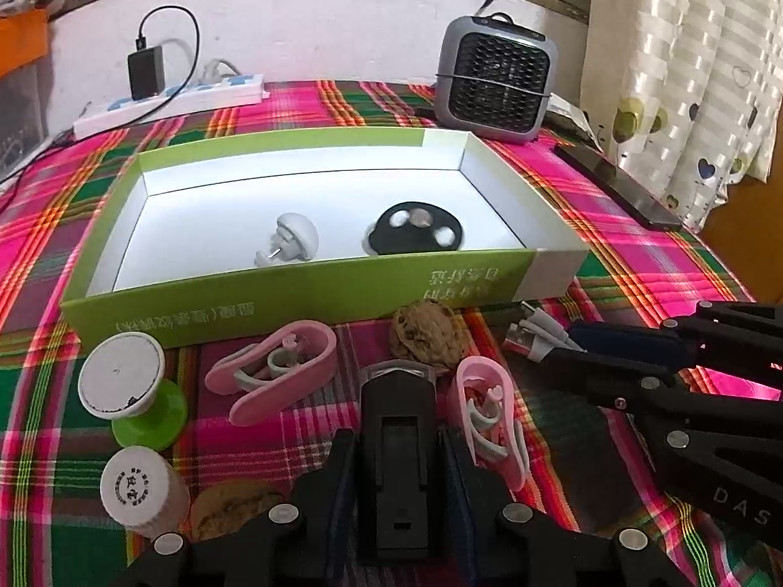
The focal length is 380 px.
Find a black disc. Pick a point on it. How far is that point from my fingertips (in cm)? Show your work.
Where the fingertips would meet: pixel (396, 441), depth ≈ 13.1 cm
Black disc: pixel (413, 228), depth ≈ 18.8 cm
Ahead = object depth - fingertip depth = 18.8 - 13.1 = 5.7 cm
Right of the fingertips ≈ 0.9 cm
Down from the fingertips ≈ -9.2 cm
Total distance = √(ahead² + right² + down²) = √(5.7² + 0.9² + (-9.2)²) = 10.9 cm
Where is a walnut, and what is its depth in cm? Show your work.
Pixel: (426, 334)
Opposite edges: (425, 363), (445, 305)
Size in the image = √((445 - 425)² + (363 - 305)²) = 61 px
Actual size ≈ 2.4 cm
Distance = focal length · actual size / size in the image = 380 · 2.4 / 61 = 15.0 cm
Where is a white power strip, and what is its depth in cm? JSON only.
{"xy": [178, 106], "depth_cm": 33.7}
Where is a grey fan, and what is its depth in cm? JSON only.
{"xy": [495, 78], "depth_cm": 30.8}
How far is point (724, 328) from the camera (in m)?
0.118
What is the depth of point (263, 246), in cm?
19.3
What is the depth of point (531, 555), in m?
0.064
